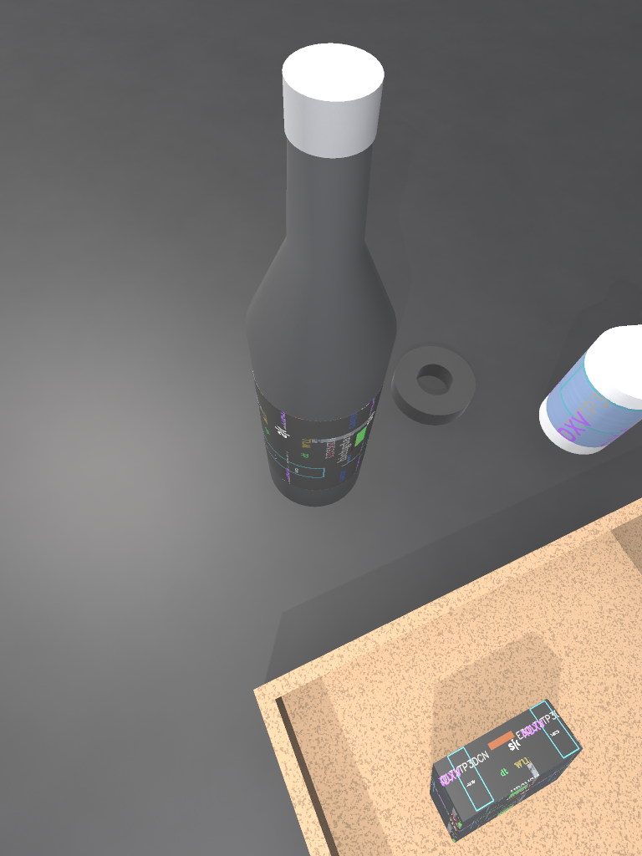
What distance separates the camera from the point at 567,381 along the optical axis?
395 mm

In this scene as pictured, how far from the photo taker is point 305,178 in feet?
0.536

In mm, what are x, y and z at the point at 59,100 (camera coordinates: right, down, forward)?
(-330, -414, 625)

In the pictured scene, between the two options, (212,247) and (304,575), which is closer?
(304,575)

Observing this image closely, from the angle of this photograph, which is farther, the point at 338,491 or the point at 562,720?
the point at 338,491

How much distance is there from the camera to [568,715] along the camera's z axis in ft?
1.097

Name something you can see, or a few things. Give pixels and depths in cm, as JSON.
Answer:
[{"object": "box", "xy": [501, 768], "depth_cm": 26.0}]

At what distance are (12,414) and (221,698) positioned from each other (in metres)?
0.293

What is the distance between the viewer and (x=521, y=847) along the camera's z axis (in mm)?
302

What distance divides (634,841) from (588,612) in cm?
13.3

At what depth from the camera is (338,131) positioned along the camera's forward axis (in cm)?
14.6

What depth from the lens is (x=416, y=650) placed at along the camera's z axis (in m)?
0.350

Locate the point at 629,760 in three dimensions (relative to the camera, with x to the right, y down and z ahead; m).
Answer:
(0.202, 0.218, 0.324)

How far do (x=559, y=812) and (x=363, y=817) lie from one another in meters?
0.124

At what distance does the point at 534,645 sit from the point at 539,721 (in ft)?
0.283

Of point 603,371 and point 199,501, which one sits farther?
point 199,501

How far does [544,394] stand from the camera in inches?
17.78

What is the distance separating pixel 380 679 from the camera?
1.119 ft
